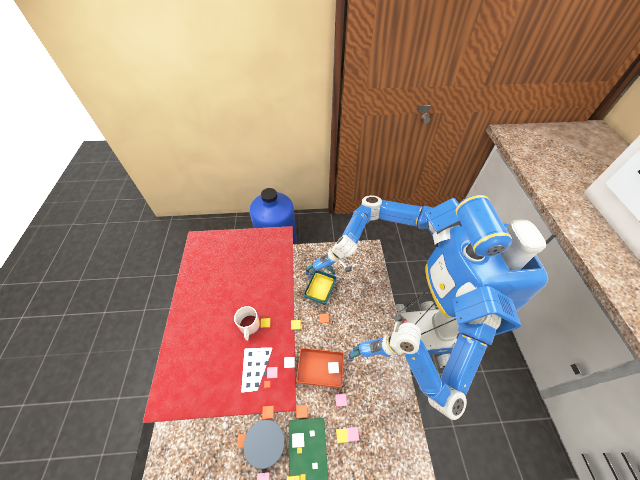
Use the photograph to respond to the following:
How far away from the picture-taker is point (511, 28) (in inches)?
66.52

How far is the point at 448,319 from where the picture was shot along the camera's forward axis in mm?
1680

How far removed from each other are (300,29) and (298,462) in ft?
6.86

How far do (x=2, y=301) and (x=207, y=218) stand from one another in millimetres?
1635

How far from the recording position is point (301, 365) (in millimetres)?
1307

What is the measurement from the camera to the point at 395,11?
158.7 centimetres

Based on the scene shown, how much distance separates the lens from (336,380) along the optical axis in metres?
1.27

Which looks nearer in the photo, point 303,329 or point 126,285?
point 303,329

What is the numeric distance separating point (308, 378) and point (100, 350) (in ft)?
5.65

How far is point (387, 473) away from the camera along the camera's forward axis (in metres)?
1.09

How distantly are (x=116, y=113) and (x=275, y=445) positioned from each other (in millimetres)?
2201

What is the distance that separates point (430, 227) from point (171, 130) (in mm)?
1889

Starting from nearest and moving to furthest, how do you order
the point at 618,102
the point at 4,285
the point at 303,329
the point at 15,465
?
the point at 303,329
the point at 15,465
the point at 618,102
the point at 4,285

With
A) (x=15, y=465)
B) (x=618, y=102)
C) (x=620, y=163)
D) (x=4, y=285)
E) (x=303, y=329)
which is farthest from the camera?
(x=4, y=285)

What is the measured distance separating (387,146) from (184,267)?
1643 mm

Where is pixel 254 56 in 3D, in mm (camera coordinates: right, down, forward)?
(-391, -1095, 1797)

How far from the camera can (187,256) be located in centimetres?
163.4

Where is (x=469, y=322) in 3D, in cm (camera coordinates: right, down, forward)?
(53.9, 29.8, 108.6)

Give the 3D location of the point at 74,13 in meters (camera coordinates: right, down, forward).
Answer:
(-1.283, -1.184, 1.573)

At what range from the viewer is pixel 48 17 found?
1.58 metres

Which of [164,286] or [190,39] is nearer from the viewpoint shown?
[190,39]

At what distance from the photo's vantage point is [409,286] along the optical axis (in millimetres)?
2421

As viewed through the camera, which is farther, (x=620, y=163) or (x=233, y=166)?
(x=233, y=166)
